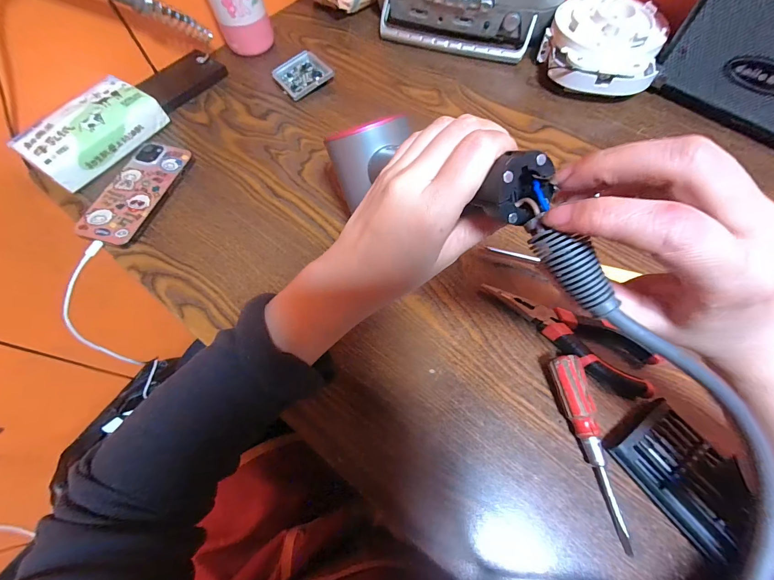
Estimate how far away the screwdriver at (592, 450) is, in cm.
26.2
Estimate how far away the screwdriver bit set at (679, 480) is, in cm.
25.1
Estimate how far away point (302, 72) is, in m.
0.472
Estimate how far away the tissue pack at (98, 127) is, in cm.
40.6
